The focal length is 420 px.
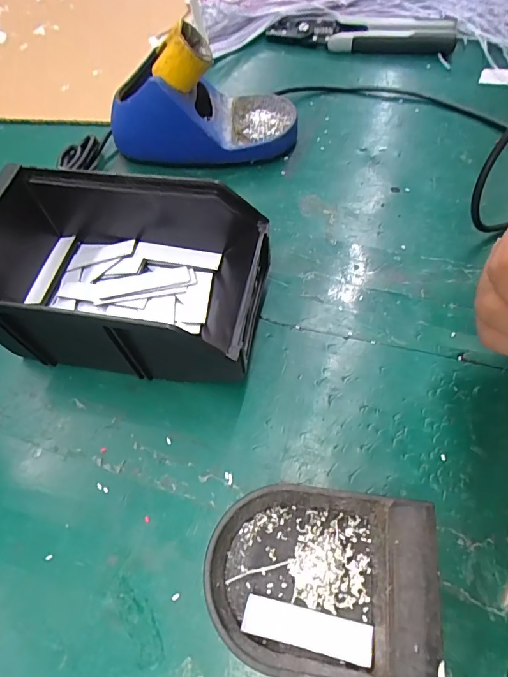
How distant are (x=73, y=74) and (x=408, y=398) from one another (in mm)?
458

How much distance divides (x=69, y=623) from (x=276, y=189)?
322 mm

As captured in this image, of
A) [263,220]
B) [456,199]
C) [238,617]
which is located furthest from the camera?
[456,199]

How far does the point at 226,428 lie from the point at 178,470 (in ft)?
0.12

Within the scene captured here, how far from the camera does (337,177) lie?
353 mm

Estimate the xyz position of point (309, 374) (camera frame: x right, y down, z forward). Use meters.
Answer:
(0.035, 0.023, 0.265)

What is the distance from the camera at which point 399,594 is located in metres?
0.17

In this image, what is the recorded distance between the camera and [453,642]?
0.19 metres

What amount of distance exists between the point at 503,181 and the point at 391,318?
16.5 centimetres

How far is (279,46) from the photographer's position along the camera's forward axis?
44.7 cm

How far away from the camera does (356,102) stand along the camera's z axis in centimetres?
40.2

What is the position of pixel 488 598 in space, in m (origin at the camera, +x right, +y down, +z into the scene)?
(0.110, 0.122, 0.198)

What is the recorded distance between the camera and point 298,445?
244 mm

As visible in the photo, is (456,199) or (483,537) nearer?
(483,537)

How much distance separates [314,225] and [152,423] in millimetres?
189

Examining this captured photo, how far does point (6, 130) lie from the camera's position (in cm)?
41.0

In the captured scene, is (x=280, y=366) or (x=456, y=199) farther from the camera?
(x=456, y=199)

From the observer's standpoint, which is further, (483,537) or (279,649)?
(483,537)

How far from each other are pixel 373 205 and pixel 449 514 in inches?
8.96

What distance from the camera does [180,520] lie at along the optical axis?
0.742 ft

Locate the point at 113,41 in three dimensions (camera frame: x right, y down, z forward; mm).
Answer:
(-149, -315, 447)

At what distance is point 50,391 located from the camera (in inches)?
10.66

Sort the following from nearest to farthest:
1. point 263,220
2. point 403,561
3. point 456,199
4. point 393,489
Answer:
point 403,561 < point 393,489 < point 263,220 < point 456,199
